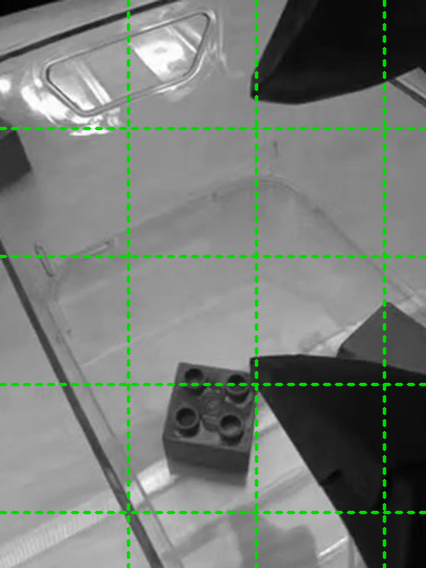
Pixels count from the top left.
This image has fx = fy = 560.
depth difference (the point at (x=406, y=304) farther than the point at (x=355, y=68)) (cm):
16.3
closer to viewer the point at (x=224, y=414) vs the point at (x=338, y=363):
point at (x=338, y=363)
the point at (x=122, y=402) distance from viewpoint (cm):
23.6
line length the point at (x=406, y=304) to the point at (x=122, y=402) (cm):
13.4
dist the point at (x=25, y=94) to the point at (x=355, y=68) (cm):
32.0
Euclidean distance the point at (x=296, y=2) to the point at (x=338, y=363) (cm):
5.6
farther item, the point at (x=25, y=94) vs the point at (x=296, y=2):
point at (x=25, y=94)
